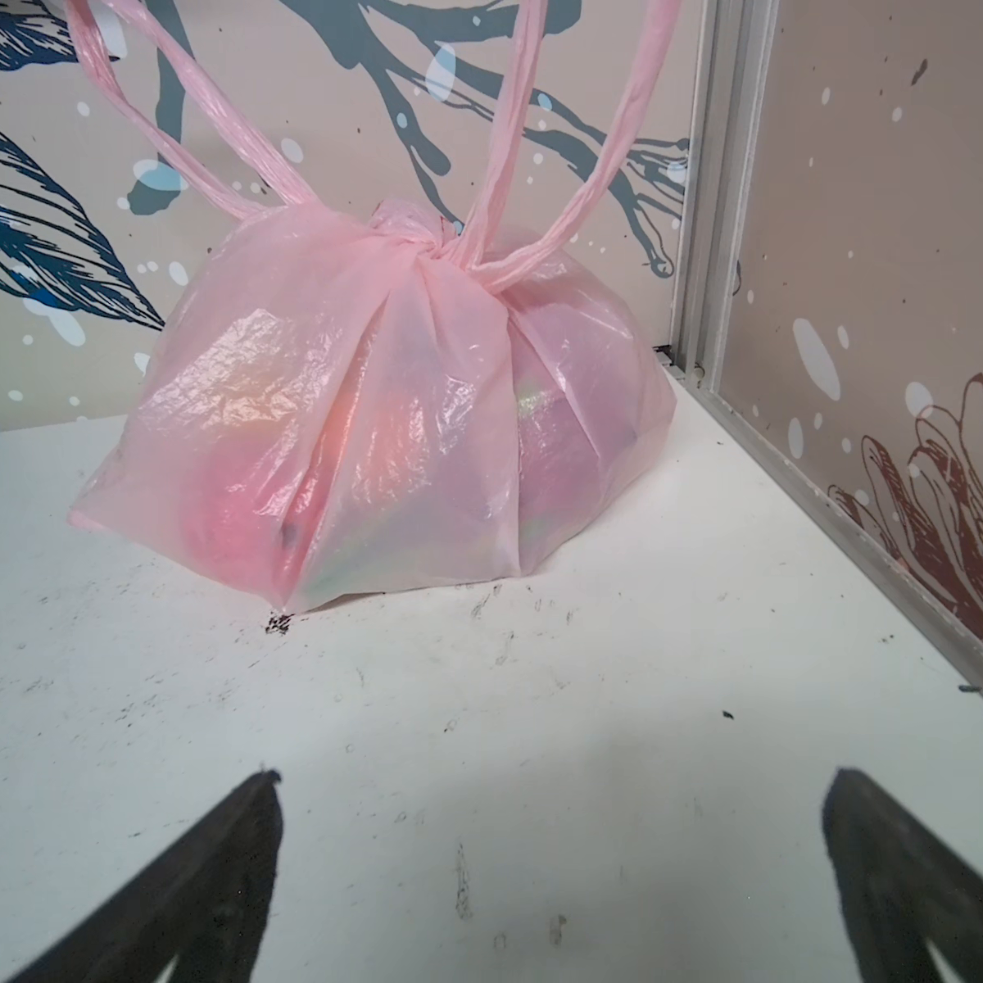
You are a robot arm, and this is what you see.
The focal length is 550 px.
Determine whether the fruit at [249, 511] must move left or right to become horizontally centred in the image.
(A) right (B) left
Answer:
A
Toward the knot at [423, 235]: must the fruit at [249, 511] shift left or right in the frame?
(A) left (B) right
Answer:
B
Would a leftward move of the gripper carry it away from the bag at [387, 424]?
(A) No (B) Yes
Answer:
A
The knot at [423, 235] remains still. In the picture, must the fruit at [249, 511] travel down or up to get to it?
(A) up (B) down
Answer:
A
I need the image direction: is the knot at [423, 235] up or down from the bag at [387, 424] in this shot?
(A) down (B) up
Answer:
B
